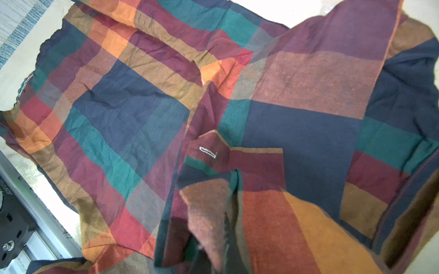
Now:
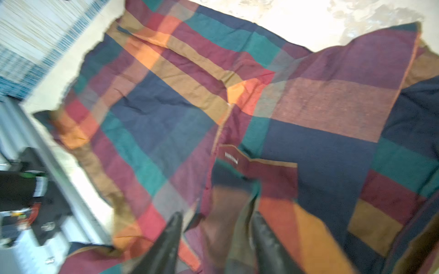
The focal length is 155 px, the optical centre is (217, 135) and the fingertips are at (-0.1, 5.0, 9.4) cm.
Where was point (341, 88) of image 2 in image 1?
[326, 59]
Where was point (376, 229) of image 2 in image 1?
[361, 211]
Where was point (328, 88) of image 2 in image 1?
[313, 60]
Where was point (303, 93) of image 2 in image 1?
[286, 68]
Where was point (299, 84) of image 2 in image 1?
[281, 59]
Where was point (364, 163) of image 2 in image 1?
[350, 142]
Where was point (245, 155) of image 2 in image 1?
[226, 144]
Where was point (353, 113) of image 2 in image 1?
[339, 88]
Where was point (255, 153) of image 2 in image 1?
[235, 140]
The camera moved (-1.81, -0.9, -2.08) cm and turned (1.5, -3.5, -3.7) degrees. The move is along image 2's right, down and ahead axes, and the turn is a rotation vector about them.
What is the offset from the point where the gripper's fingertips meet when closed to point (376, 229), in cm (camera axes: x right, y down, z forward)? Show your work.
In image 1: (361, 211)
Lens distortion: small
Corrected for the turn = (361, 211) rotated by (-1.5, 3.5, 3.7) degrees = (376, 231)
Parallax in y = 231 - 229 = 2 px, too small to triangulate
Depth ≈ 15.5 cm
Right of the camera ≈ 16.1 cm
Down from the camera ≈ 8.9 cm
From the fingertips = (right, down, depth) - fingertips = (16.1, 8.9, 15.5) - (-0.1, 5.0, 9.4) = (16.2, 3.9, 6.1) cm
Between the fingers? no
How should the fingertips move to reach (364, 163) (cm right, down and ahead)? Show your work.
In image 1: (350, 142)
Lens distortion: small
Corrected for the turn = (350, 142) rotated by (-1.5, 3.5, 3.7) degrees = (367, 156)
Parallax in y = 156 - 163 = -7 px, too small to triangulate
Depth ≈ 16.4 cm
Right of the camera ≈ 15.7 cm
Down from the camera ≈ 2.8 cm
From the fingertips = (right, down, depth) - fingertips = (15.7, 2.8, 16.4) - (-0.1, 5.0, 9.4) = (15.8, -2.2, 7.0) cm
Between the fingers? no
